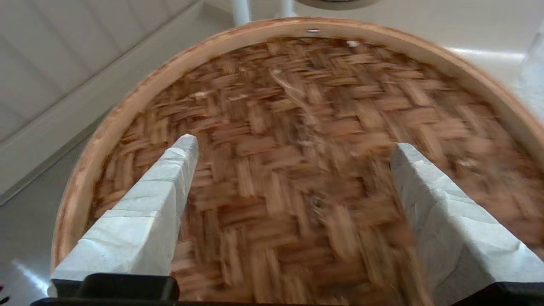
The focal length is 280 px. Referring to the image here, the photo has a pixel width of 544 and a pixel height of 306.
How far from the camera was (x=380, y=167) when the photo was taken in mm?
149

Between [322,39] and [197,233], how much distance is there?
17.6 centimetres

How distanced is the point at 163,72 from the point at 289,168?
125 mm

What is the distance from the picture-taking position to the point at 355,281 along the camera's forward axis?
0.401 ft

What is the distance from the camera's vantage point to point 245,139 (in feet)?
0.545

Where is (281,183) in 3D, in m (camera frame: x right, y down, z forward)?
(0.005, 0.014, 0.147)

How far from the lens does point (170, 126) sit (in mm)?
181

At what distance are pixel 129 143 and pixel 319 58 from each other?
0.148 metres

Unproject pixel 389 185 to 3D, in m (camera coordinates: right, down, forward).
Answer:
(0.061, 0.015, 0.144)

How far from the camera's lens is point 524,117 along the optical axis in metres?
0.157

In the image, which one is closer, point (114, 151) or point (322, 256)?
point (322, 256)

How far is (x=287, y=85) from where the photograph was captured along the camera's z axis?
0.628ft

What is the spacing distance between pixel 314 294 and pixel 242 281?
0.106 feet

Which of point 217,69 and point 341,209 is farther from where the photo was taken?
point 217,69

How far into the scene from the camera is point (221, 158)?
160 millimetres

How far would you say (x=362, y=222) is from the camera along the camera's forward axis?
0.135 m

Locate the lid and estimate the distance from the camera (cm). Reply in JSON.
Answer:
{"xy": [297, 97], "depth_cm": 18.3}
